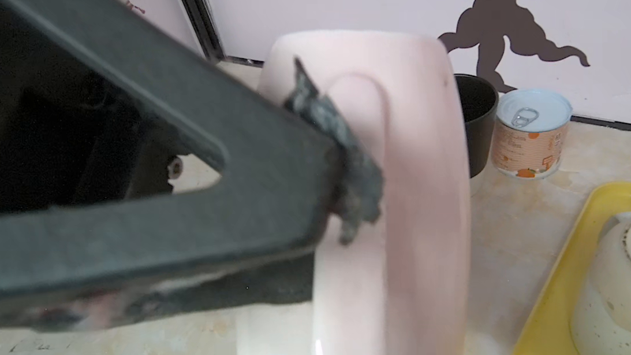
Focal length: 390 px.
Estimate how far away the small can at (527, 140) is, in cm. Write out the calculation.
Real span: about 9.3 cm
Endpoints: (519, 177), (539, 89)
Span in pixels = sqrt((539 - 519)^2 + (177 - 89)^2) = 90 px
Depth = focal length * real span / span in pixels = 390 * 9.3 / 90 = 40.3 cm
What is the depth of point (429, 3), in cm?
55.4
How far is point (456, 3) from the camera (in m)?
0.53
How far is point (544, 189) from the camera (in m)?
0.41
